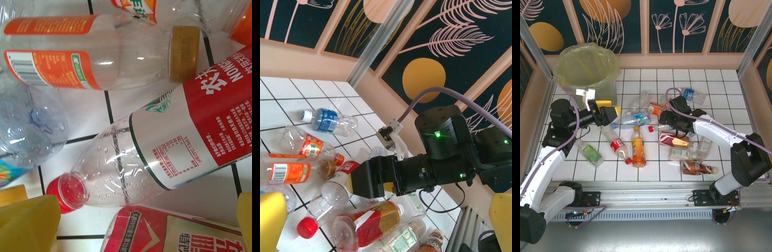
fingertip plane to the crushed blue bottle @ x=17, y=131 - 7.9 centimetres
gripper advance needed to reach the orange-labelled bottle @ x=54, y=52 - 9.0 centimetres
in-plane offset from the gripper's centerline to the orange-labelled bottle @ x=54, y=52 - left by 6.6 centimetres, then up by 5.5 centimetres
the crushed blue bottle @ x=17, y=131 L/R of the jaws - left
